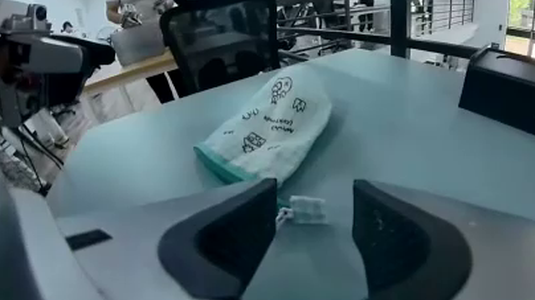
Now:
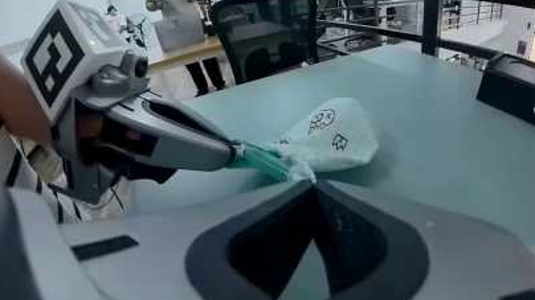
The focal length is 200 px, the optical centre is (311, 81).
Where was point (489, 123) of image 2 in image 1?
[481, 137]
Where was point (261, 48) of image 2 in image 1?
[217, 57]
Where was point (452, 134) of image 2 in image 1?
[432, 158]
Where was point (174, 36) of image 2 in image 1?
[133, 48]
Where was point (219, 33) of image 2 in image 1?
[171, 42]
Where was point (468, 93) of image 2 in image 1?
[449, 99]
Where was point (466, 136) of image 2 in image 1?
[453, 161]
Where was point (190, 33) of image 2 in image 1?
[151, 45]
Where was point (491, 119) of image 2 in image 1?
[484, 131]
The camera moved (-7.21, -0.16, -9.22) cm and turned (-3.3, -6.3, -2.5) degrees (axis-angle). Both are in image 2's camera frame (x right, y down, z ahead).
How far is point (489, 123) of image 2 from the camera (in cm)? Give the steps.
Same point in image 1: (481, 137)
Lens distortion: too large to triangulate
Depth by eye ~ 28.2 cm
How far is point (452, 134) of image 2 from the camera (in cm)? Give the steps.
Same point in image 1: (432, 158)
Lens distortion: too large to triangulate
Depth by eye ~ 28.1 cm
